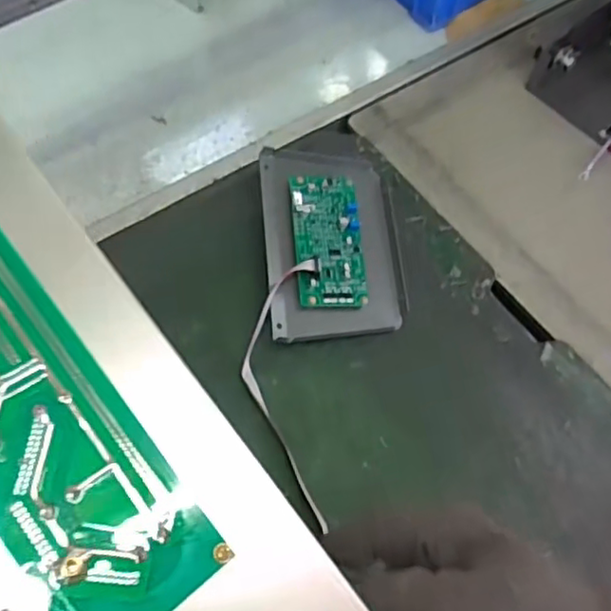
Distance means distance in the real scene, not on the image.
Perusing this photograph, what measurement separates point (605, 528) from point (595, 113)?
47.7 centimetres

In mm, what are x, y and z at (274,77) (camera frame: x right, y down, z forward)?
(-38, -279, 779)

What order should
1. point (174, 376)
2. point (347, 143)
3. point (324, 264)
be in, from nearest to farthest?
point (174, 376) < point (324, 264) < point (347, 143)

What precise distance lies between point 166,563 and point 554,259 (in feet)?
1.864

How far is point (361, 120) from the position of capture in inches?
29.45

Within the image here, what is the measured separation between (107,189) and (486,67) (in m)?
0.484

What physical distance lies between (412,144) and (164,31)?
358 millimetres

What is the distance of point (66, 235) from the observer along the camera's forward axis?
10.36 inches

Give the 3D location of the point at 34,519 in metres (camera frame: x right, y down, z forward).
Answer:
(-0.094, 0.074, 0.221)

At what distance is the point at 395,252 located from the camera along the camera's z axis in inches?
25.01

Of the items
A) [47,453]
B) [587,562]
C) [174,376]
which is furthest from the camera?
[587,562]

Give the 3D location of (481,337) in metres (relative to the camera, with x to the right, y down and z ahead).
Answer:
(0.169, 0.030, 0.610)

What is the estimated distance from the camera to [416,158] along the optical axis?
0.733 metres

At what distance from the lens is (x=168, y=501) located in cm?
23.6

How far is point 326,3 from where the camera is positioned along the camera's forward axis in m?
0.836

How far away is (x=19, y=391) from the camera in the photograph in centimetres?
23.6

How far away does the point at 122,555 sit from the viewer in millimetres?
224

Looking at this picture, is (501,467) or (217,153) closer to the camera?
(501,467)

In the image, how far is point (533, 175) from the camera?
2.370 feet

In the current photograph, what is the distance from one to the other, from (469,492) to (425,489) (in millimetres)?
37

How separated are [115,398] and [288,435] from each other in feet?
1.062

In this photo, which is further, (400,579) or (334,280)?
(334,280)

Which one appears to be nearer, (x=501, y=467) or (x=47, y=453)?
(x=47, y=453)
